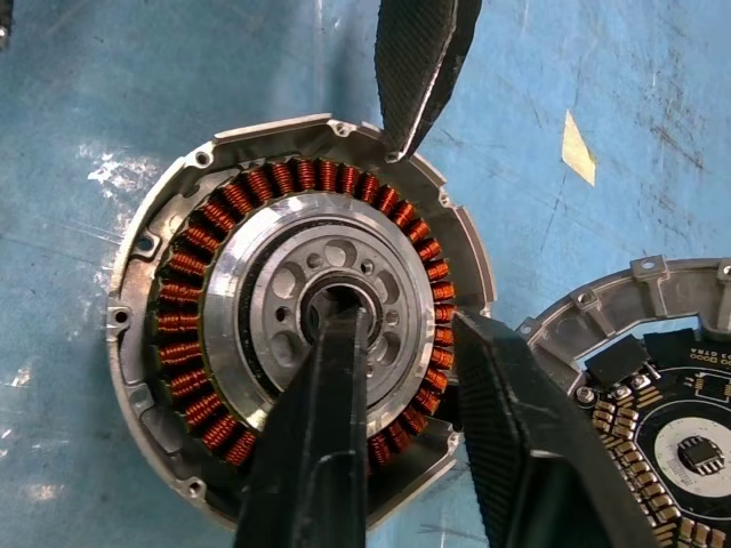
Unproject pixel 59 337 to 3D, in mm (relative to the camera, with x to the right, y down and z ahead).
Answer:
(-68, 14, 102)

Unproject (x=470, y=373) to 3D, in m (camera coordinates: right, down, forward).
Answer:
(0.021, 0.019, 0.086)

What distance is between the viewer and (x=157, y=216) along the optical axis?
9.3cm

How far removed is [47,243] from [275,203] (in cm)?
5.5

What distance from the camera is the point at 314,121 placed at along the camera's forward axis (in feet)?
0.332

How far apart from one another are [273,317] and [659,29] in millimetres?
289

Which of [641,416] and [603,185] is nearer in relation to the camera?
[641,416]

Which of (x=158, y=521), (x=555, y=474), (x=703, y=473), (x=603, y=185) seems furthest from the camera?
(x=603, y=185)

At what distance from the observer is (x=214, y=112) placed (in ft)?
0.407

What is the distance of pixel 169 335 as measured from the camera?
0.087 metres

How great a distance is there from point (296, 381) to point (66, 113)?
0.295 feet

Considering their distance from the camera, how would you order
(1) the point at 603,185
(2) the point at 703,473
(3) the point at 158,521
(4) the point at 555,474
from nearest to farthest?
1. (4) the point at 555,474
2. (2) the point at 703,473
3. (3) the point at 158,521
4. (1) the point at 603,185

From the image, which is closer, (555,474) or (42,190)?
(555,474)

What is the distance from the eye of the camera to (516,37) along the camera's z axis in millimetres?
189

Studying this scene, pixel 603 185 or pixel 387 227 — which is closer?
pixel 387 227

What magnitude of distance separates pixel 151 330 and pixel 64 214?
0.139 feet

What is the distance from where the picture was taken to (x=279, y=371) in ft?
0.305

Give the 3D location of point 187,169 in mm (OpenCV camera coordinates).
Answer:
(-35, -21, 91)

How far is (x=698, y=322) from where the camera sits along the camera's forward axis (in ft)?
0.315

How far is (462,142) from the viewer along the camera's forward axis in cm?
16.6

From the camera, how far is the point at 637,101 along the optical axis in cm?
23.1

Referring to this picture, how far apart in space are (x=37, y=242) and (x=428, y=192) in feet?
0.306
